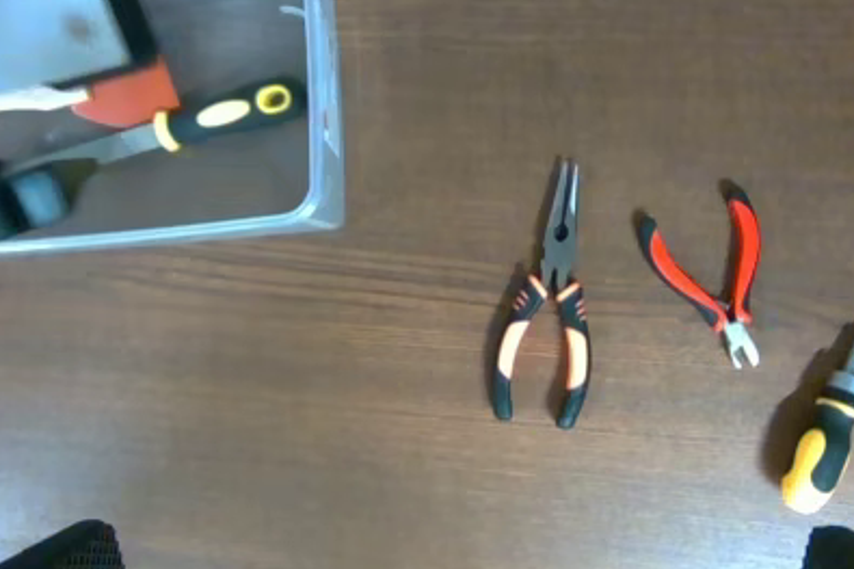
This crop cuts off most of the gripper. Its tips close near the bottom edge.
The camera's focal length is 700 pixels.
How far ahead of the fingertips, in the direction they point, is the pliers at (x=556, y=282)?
33.6 centimeters
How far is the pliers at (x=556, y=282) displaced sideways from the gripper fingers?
5.8 centimeters to the right
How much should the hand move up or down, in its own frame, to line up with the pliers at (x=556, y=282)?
10.1 centimeters down
